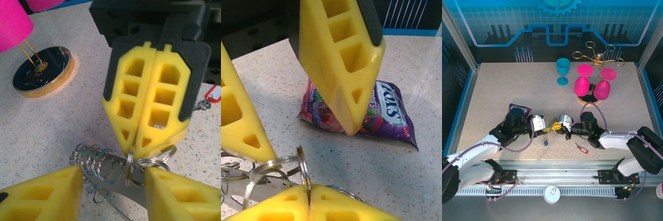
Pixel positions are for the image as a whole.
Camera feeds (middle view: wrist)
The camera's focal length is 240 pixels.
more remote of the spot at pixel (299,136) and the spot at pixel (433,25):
the spot at pixel (433,25)
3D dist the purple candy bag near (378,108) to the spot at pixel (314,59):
23.3 cm
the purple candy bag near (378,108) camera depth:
33.3 cm
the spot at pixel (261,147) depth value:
8.5 cm
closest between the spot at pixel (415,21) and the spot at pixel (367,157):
the spot at pixel (367,157)
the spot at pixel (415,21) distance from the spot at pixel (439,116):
45.0 cm
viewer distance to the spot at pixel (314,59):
11.2 cm
